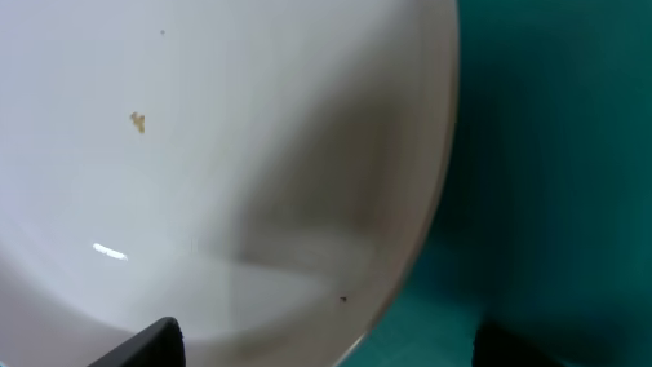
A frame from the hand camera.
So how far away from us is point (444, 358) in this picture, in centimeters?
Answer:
It's 10.6 cm away.
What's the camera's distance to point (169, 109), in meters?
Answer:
0.116 m from the camera.
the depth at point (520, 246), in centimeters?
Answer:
It's 9.6 cm away.
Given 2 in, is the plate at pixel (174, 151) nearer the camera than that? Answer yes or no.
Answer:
no
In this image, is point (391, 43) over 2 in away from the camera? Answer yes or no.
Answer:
yes
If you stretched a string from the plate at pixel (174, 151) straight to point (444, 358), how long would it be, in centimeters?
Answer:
My estimate is 9.1 cm.
